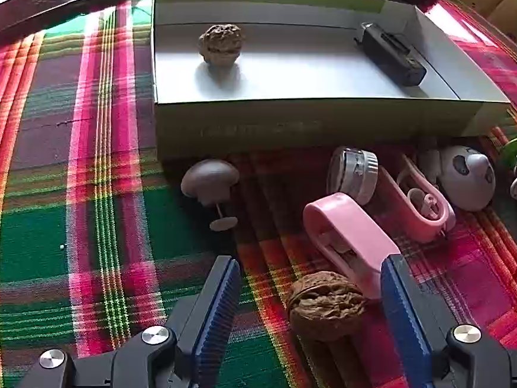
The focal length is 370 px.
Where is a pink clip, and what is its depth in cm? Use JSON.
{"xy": [352, 243], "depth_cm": 14.1}
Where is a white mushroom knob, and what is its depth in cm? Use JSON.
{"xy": [210, 184], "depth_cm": 14.8}
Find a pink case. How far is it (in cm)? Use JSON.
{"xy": [419, 197], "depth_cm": 18.4}
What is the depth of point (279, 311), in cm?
14.0
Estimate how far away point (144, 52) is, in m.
0.226
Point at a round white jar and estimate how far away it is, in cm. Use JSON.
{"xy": [355, 170], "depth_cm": 16.8}
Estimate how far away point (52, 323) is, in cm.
10.8
